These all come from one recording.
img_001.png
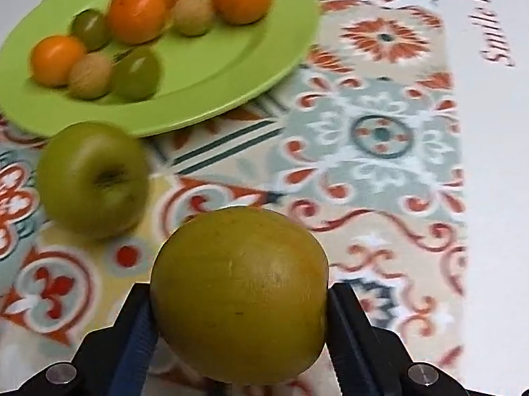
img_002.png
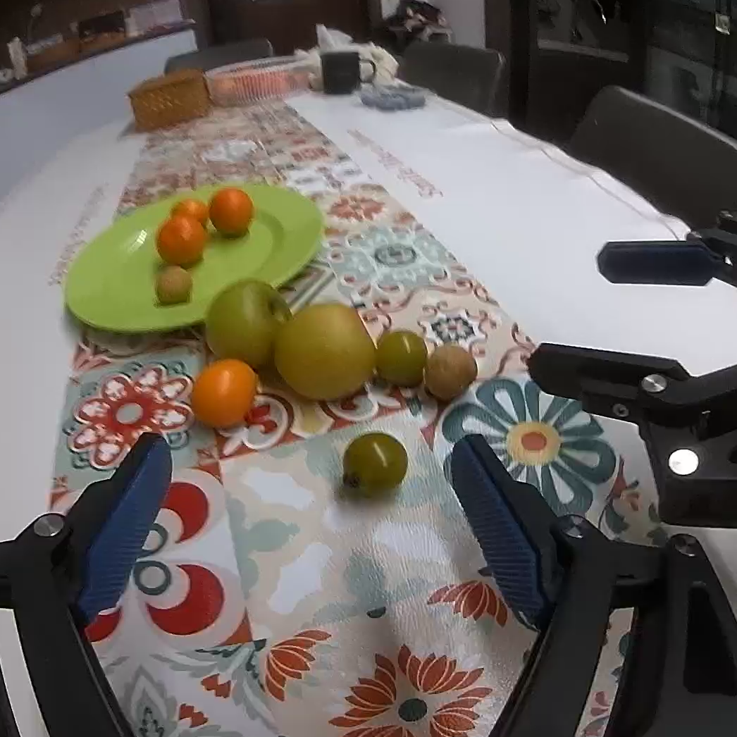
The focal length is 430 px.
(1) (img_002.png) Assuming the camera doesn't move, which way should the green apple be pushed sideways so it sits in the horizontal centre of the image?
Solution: Right
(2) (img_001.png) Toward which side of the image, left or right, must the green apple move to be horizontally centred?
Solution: Right
